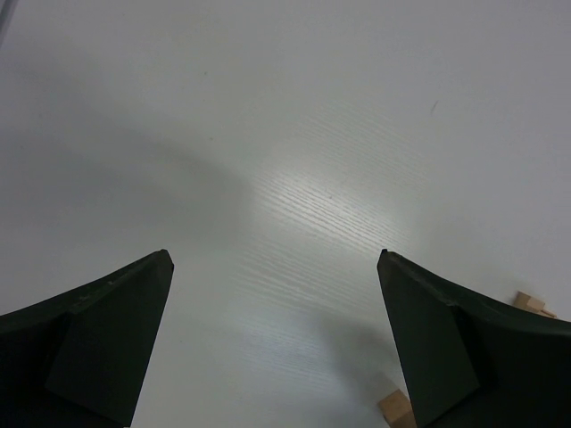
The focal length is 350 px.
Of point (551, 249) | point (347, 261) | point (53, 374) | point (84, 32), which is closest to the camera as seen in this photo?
point (53, 374)

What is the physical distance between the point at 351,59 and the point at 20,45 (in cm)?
25.8

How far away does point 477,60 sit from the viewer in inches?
13.29

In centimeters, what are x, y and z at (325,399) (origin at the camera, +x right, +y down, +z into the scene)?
(3.7, 19.1, 35.8)

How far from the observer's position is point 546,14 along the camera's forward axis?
1.138 ft

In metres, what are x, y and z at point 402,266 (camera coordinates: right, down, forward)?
(0.039, 0.018, 0.119)

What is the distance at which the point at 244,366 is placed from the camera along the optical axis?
33.1 centimetres

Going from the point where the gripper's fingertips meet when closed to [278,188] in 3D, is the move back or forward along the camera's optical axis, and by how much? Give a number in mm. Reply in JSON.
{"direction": "forward", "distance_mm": 163}

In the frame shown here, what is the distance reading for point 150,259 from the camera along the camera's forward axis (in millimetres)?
130

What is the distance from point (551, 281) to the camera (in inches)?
15.91

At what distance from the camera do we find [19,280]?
27.5cm

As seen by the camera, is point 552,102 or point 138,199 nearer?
point 138,199

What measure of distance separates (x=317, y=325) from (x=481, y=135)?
253mm

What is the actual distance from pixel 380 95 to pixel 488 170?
14.4 cm

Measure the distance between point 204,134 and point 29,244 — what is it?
6.42 inches

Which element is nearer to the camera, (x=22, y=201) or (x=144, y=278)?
(x=144, y=278)

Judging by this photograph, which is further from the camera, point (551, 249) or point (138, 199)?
point (551, 249)

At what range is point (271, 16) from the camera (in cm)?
28.8

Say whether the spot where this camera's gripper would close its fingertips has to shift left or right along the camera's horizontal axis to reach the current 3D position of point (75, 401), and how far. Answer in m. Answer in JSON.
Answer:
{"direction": "left", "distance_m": 0.044}

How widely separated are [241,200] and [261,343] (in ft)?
0.455

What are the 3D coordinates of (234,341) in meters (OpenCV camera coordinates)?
(-0.051, 0.118, 0.325)

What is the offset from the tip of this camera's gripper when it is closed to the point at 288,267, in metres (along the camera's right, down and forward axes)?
(0.007, 0.030, 0.176)

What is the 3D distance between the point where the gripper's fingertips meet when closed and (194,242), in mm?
170

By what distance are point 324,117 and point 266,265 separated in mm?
143

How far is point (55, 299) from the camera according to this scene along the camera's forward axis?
3.54 inches

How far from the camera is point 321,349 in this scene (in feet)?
1.139

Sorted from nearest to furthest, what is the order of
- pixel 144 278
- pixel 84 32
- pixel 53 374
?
pixel 53 374, pixel 144 278, pixel 84 32
